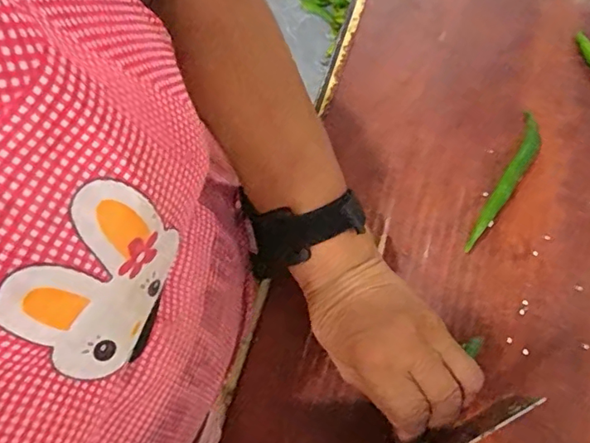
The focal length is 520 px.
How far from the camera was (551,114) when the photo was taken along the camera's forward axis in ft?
1.341

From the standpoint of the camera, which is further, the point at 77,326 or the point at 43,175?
the point at 77,326

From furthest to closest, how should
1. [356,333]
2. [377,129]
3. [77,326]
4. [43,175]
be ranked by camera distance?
[377,129], [356,333], [77,326], [43,175]

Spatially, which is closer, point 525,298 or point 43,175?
point 43,175

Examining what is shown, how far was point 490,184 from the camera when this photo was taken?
0.390m

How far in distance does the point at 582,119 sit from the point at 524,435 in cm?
25.8

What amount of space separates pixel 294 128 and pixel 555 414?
9.88 inches

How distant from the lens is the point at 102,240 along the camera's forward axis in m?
0.184

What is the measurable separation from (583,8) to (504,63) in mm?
95

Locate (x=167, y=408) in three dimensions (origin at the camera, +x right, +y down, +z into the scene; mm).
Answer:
(-64, 97, 282)

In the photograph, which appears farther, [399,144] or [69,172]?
[399,144]

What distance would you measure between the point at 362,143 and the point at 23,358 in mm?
305

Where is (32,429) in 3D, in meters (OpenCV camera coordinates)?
(-0.086, 0.070, 0.191)

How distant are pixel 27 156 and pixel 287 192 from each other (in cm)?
16.1

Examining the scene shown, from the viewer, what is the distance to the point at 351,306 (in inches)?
12.16

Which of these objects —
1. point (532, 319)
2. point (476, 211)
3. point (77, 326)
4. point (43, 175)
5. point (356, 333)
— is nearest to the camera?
point (43, 175)

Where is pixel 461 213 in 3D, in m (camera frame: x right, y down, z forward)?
(0.129, -0.006, 0.387)

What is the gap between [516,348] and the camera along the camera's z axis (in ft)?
1.112

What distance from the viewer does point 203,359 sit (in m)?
0.303

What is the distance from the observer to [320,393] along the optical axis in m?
0.352

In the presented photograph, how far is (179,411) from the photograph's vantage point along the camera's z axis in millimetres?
291

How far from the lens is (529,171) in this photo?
1.262ft

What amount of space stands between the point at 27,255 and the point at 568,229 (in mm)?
349
